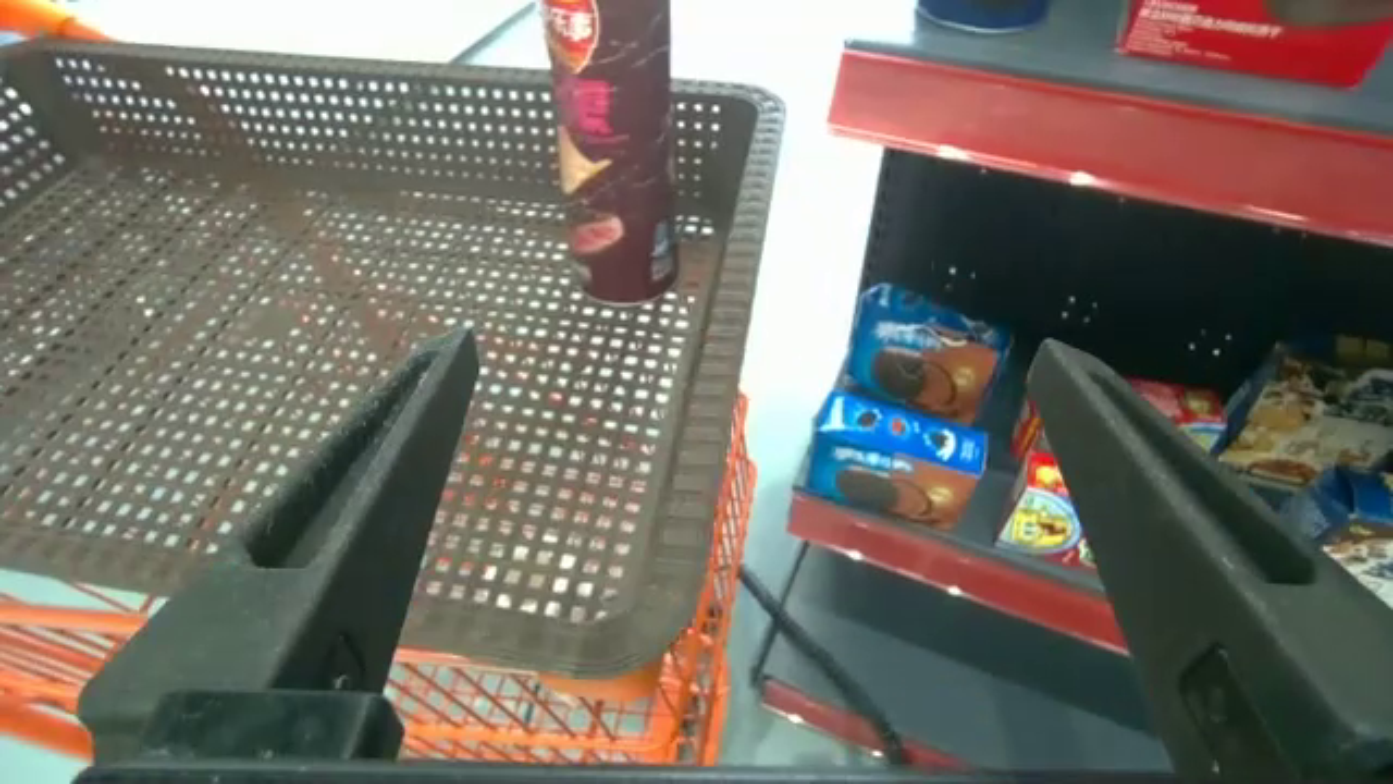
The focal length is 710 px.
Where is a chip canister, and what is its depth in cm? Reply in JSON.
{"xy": [614, 151], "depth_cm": 33.0}
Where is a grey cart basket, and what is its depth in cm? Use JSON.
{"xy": [218, 327], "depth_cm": 40.5}
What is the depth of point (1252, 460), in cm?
64.3
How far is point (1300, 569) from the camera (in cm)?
8.1
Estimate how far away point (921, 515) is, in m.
0.62
